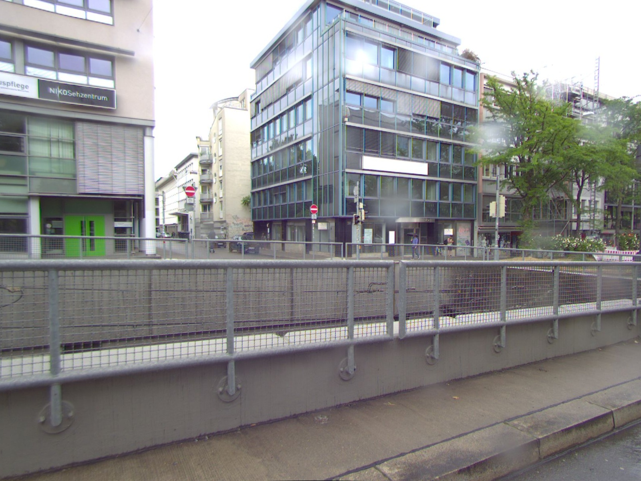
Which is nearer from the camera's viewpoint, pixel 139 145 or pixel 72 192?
pixel 72 192

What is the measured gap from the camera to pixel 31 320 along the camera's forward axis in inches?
342

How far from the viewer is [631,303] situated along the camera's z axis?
5746 mm

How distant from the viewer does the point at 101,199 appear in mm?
21213

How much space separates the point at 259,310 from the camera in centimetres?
1135

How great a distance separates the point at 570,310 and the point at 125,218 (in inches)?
866

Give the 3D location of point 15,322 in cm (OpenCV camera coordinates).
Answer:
(-660, 170, 851)

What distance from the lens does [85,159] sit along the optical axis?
19.6 metres

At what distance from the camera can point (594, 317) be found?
5.17 metres

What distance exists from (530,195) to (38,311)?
101 ft

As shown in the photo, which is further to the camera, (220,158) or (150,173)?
(220,158)

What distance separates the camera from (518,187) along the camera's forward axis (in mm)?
30948

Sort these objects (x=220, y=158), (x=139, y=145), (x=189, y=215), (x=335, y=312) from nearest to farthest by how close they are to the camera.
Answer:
(x=335, y=312)
(x=139, y=145)
(x=220, y=158)
(x=189, y=215)

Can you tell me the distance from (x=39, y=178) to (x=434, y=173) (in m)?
26.5

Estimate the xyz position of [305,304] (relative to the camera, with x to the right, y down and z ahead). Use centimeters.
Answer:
(-47, 190, 1216)

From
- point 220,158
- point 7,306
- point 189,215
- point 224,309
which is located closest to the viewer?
point 7,306

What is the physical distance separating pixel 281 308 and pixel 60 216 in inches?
597

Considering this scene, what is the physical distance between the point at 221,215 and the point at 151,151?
33.6 metres

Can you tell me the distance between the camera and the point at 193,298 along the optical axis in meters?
10.4

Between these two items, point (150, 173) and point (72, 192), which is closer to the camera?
point (72, 192)

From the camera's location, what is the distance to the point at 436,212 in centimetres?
3265

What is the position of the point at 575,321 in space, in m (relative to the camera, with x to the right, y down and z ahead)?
(3.25, 0.99, 5.03)

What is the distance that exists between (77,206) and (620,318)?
901 inches
